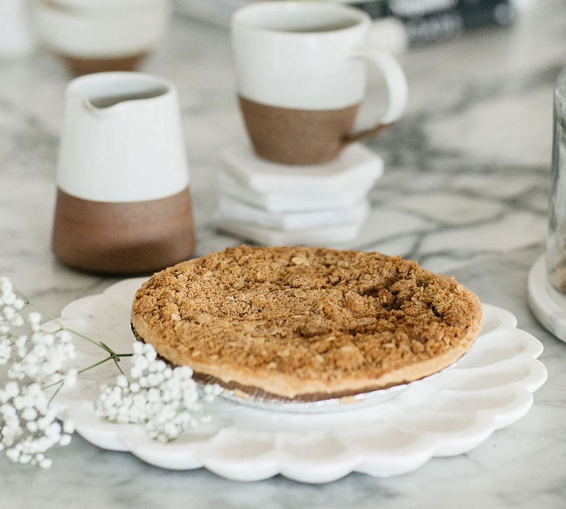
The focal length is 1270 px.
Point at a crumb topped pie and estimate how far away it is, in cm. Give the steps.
Position in the image: (307, 319)
Opposite edges: (131, 314), (479, 325)
Apparent size = sqrt((479 - 131)^2 + (325 - 314)^2) = 348 px
Physical size ≈ 21.4 cm
Distance = focal length * physical size / apparent size = 1270 * 21.4 / 348 = 78.1 cm
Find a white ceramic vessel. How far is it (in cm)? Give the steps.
Position in the image: (322, 434)
Opposite edges: (67, 407), (526, 410)
Apparent size = sqrt((526 - 67)^2 + (410 - 407)^2) = 459 px
Physical size ≈ 27.0 cm
Distance = focal length * physical size / apparent size = 1270 * 27.0 / 459 = 74.7 cm
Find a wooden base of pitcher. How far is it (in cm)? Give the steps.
Position in the image: (123, 234)
Opposite edges: (53, 235), (193, 232)
Apparent size = sqrt((193 - 53)^2 + (235 - 232)^2) = 140 px
Physical size ≈ 10.1 cm
Distance = focal length * physical size / apparent size = 1270 * 10.1 / 140 = 91.6 cm
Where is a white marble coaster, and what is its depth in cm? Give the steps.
Position in the image: (304, 176)
Opposite edges: (227, 170), (382, 171)
Apparent size = sqrt((382 - 227)^2 + (171 - 170)^2) = 155 px
Physical size ≈ 12.0 cm
Distance = focal length * physical size / apparent size = 1270 * 12.0 / 155 = 98.3 cm
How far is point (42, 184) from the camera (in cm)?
109.3
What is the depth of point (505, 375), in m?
0.79
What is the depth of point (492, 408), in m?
0.76
